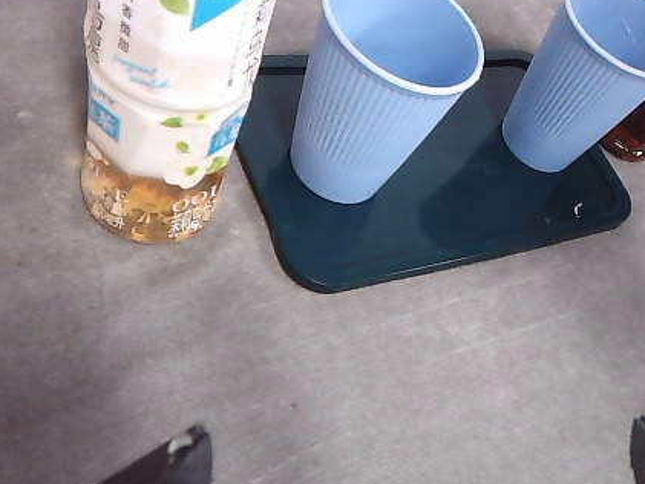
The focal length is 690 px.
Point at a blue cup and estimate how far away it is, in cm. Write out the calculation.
Position in the image: (581, 98)
Edge pixels: (536, 55), (638, 104)
Size in the image = sqrt((638 - 536)^2 + (104 - 55)^2) = 113 px
True size: about 6.9 cm
Distance from the camera = focal length * true size / size in the image = 690 * 6.9 / 113 = 42.1 cm
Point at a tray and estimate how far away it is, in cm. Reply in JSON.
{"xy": [461, 204], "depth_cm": 43.6}
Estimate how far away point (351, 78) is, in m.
0.315
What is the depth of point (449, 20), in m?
0.358
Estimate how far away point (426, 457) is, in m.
0.346
